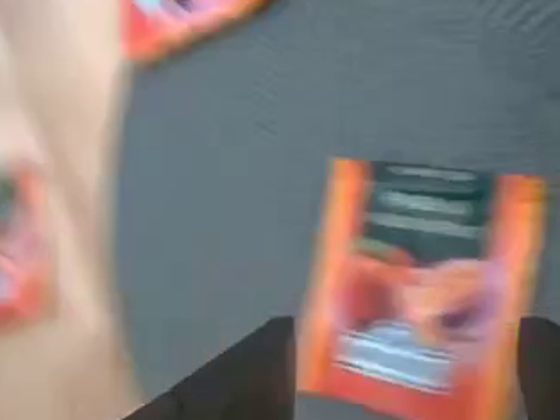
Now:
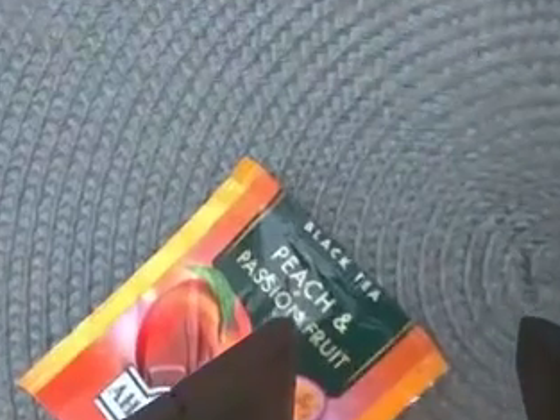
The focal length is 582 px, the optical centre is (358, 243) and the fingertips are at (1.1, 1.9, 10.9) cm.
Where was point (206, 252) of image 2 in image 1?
[351, 232]
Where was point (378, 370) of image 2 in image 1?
[501, 219]
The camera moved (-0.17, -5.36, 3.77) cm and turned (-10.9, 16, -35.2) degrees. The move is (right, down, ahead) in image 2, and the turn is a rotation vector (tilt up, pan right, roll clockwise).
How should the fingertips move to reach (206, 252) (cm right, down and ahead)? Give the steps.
Match in image 1: (351, 232)
Lens distortion: small
Without the rotation = (351, 232) rotated by (10.9, -16, 35.2) degrees = (235, 70)
Parallax in y = 70 - 252 = -182 px
Pixels from centre = 70 - 243 = -173 px
Depth = (focal length · move down - pixels from centre · move ahead) / parallax = (582 · (-5.36) - (-173) · 3.77) / (-182) = (-3119.52 - (-652.21)) / (-182) = -2467.31 / (-182) = 13.6 cm
Right of the camera = (x - centre x) · depth / focal length = (206 - 358) · 13.6 / 582 = -3.6 cm
Down from the camera = (y - centre y) · depth / focal length = (252 - 243) · 13.6 / 582 = 0.2 cm
From the fingertips = (right, down, depth) - fingertips = (-3.6, 0.2, 13.6) - (1.1, 1.9, 10.9) = (-4.7, -1.7, 2.7) cm
Is that point where the fingertips would close? no
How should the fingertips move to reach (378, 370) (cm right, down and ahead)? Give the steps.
Match in image 1: (501, 219)
Lens distortion: small
Without the rotation = (501, 219) rotated by (10.9, -16, 35.2) degrees = (367, 153)
Parallax in y = 153 - 370 = -217 px
Pixels from centre = 153 - 243 = -90 px
Depth = (focal length · move down - pixels from centre · move ahead) / parallax = (582 · (-5.36) - (-90) · 3.77) / (-217) = (-3119.52 - (-339.3)) / (-217) = -2780.22 / (-217) = 12.8 cm
Right of the camera = (x - centre x) · depth / focal length = (378 - 358) · 12.8 / 582 = 0.4 cm
Down from the camera = (y - centre y) · depth / focal length = (370 - 243) · 12.8 / 582 = 2.8 cm
From the fingertips = (right, down, depth) - fingertips = (0.4, 2.8, 12.8) - (1.1, 1.9, 10.9) = (-0.7, 0.9, 1.9) cm
Is that point where the fingertips would close? maybe
